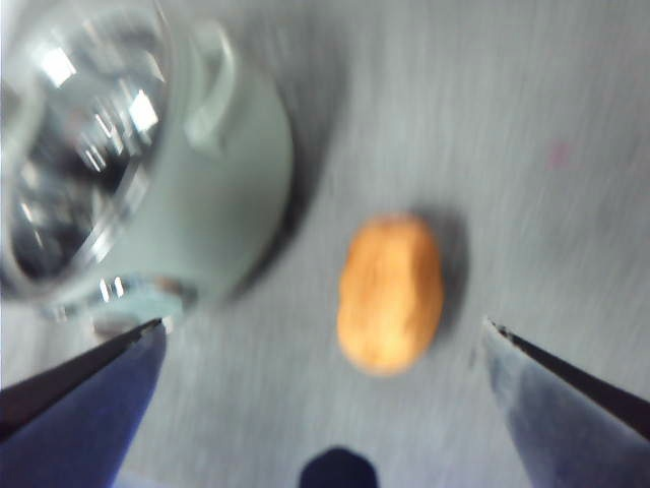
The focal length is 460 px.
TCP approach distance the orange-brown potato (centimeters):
12.0
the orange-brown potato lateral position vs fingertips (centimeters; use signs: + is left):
-3.4
